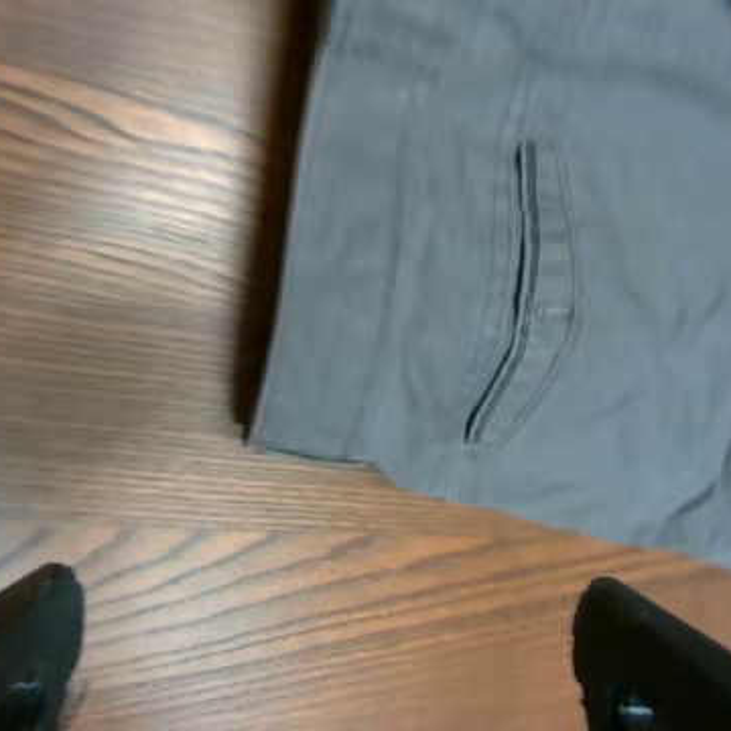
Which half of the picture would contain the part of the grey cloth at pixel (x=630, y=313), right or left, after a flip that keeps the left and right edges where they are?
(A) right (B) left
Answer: (A)
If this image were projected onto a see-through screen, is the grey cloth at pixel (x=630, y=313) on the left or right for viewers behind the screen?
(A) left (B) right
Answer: (A)
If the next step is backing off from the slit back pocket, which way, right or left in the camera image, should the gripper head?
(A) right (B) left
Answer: (B)
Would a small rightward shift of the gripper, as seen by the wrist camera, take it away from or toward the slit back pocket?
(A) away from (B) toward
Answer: (B)
